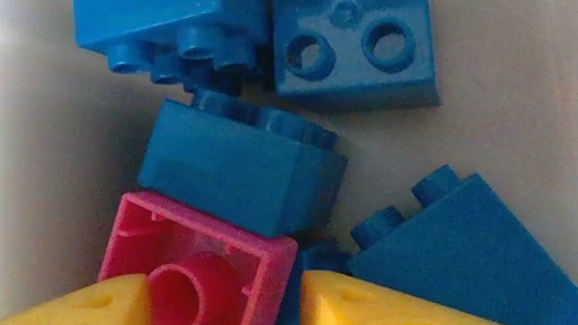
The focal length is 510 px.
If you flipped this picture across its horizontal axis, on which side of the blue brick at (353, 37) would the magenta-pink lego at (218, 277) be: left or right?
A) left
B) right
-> A
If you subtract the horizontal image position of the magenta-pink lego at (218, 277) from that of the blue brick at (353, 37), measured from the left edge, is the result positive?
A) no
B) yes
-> B
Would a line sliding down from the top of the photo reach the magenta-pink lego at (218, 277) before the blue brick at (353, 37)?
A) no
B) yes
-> A
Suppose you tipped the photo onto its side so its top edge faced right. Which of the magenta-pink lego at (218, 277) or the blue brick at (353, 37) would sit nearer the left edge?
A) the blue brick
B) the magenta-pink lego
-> B
